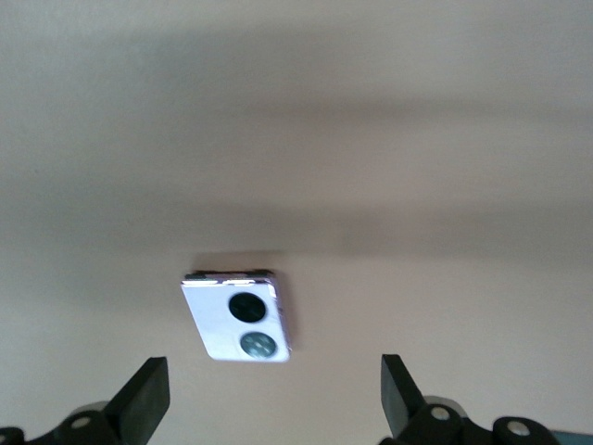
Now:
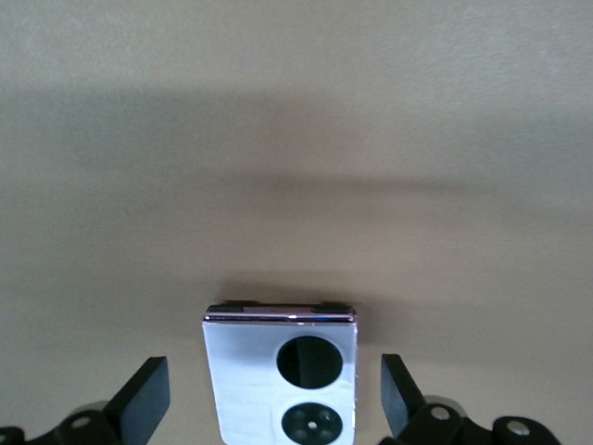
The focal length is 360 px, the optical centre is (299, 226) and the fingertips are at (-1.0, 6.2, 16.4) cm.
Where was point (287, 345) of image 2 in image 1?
[233, 298]
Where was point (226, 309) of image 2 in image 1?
[194, 277]
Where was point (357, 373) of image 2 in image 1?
[281, 313]
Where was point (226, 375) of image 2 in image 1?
[201, 315]
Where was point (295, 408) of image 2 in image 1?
[246, 335]
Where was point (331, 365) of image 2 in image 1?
[260, 308]
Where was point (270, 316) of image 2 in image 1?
[221, 281]
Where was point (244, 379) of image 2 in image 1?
[212, 318]
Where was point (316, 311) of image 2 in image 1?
[248, 276]
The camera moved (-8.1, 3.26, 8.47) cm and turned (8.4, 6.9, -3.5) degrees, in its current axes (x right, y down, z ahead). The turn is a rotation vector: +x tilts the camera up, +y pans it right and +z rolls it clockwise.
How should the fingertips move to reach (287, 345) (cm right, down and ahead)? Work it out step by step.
Match in image 1: (233, 298)
Lens distortion: small
Corrected for the turn = (233, 298) rotated by (-8.4, -6.9, 3.5) degrees = (177, 352)
Parallax in x = 177 - 287 = -110 px
Pixels from centre = 177 - 299 = -122 px
Depth = (focal length * move right - pixels from centre * move ahead) / parallax = (360 * (-8.1) - (-122) * 8.47) / (-110) = (-2916 - (-1033.34)) / (-110) = -1882.66 / (-110) = 17.1 cm
Right of the camera = (x - centre x) * depth / focal length = (287 - 299) * 17.1 / 360 = -0.6 cm
Down from the camera = (y - centre y) * depth / focal length = (345 - 226) * 17.1 / 360 = 5.7 cm
Offset = (right, down, depth) - fingertips = (-0.6, 5.7, 17.1) - (-1.0, 6.2, 16.4) = (0.4, -0.5, 0.7) cm
If I closed now, would that point be between the fingertips? maybe
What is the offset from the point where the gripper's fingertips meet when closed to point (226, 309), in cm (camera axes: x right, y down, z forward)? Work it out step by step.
Match in image 1: (194, 277)
Lens distortion: small
Corrected for the turn = (194, 277) rotated by (-8.4, -6.9, 3.5) degrees = (136, 328)
Parallax in x = 136 - 226 = -90 px
Pixels from centre = 136 - 299 = -163 px
Depth = (focal length * move right - pixels from centre * move ahead) / parallax = (360 * (-8.1) - (-163) * 8.47) / (-90) = (-2916 - (-1380.61)) / (-90) = -1535.39 / (-90) = 17.1 cm
Right of the camera = (x - centre x) * depth / focal length = (226 - 299) * 17.1 / 360 = -3.5 cm
Down from the camera = (y - centre y) * depth / focal length = (309 - 226) * 17.1 / 360 = 3.9 cm
Offset = (right, down, depth) - fingertips = (-3.5, 3.9, 17.1) - (-1.0, 6.2, 16.4) = (-2.5, -2.3, 0.7) cm
If I closed now, would that point be between the fingertips? no
